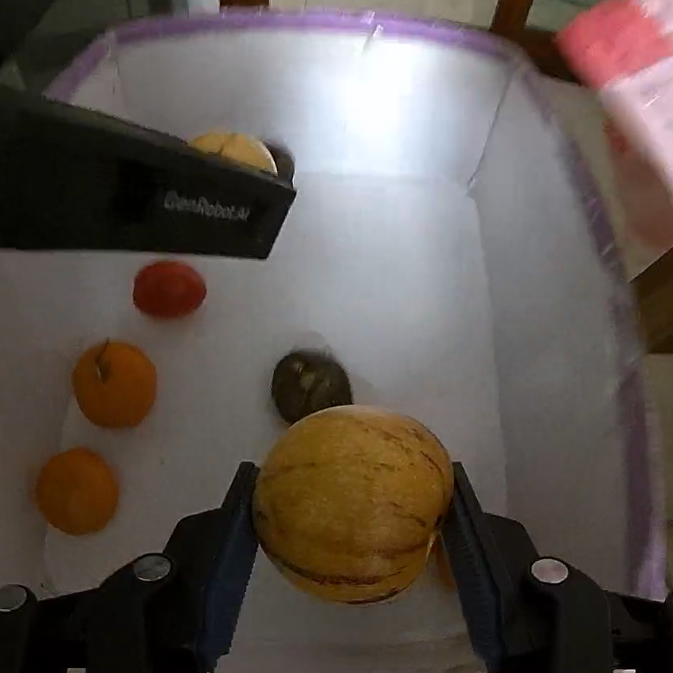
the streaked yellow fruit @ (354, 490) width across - 3.9 centimeters
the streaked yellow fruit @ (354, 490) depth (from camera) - 9.2 centimeters
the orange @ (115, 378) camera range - 21.4 centimeters
